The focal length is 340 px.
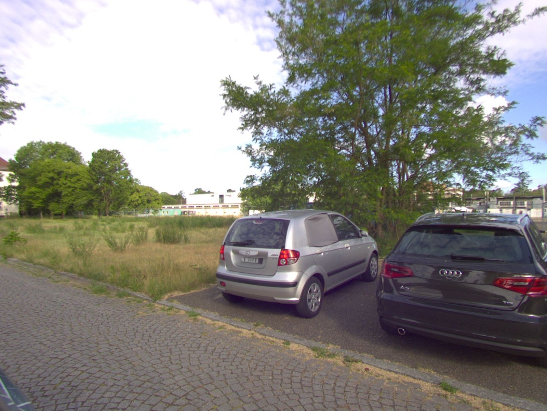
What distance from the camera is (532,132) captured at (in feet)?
32.1

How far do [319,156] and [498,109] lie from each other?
173 inches

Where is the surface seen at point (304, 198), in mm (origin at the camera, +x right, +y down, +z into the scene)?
(878, -185, 9909)

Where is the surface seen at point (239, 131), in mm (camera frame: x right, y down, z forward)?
(-893, -1884, 8925)

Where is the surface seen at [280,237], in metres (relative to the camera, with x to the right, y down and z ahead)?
(0.10, 0.48, 5.17)

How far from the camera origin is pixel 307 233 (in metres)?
4.88

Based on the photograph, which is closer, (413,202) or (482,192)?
(482,192)

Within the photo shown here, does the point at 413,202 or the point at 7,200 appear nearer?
the point at 413,202

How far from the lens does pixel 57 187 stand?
5939cm

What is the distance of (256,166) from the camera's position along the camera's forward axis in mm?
12768

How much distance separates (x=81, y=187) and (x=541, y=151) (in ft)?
194

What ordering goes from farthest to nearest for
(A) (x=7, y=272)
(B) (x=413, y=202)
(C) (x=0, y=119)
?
1. (C) (x=0, y=119)
2. (B) (x=413, y=202)
3. (A) (x=7, y=272)

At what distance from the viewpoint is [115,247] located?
12597 mm

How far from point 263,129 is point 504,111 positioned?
5.93 metres

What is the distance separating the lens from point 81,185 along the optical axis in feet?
179

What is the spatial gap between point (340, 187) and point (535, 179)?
8966 millimetres

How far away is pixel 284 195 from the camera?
9.87 meters

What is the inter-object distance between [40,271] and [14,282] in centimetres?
198

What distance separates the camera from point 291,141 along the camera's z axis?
860 cm

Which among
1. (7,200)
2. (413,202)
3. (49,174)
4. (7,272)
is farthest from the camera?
(7,200)

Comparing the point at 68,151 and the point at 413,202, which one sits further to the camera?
the point at 68,151

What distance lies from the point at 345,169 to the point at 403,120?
1.87 m

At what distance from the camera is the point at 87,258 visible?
989 centimetres
